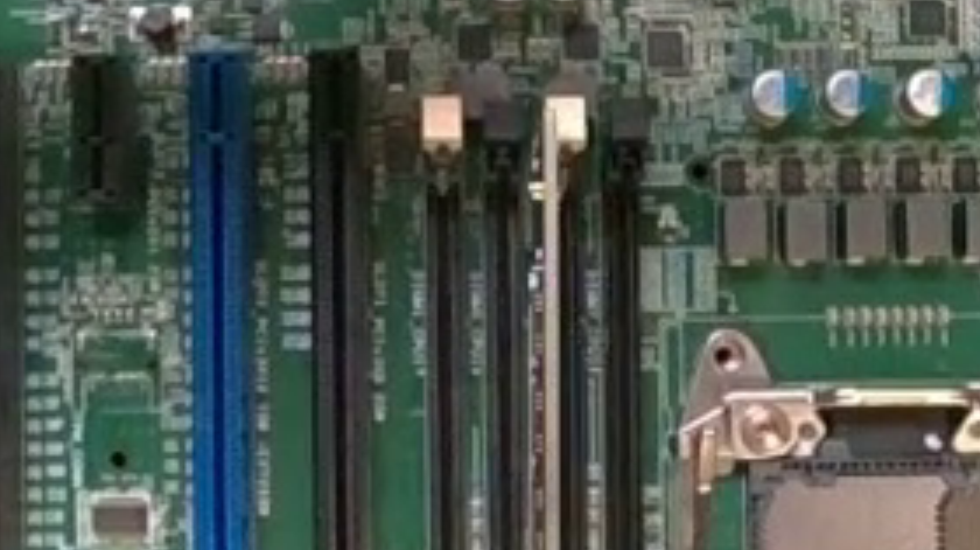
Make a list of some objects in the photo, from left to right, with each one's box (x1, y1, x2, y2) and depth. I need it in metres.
- cylindrical capacitor: [749, 70, 805, 130]; 0.235 m
- cylindrical capacitor: [822, 67, 875, 126]; 0.234 m
- cylindrical capacitor: [900, 67, 956, 126]; 0.235 m

